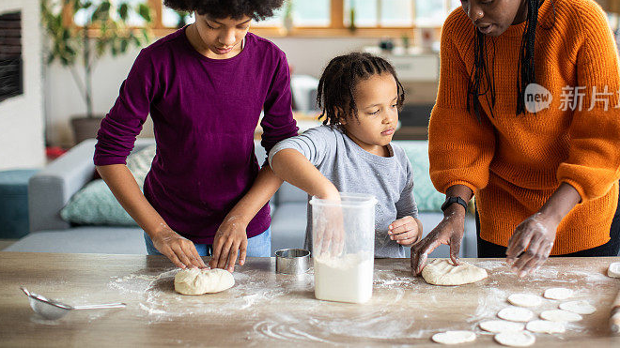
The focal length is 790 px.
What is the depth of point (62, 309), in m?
1.383
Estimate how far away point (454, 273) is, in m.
1.551
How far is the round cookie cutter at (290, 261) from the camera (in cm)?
159.1
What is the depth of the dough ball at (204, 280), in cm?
149.4
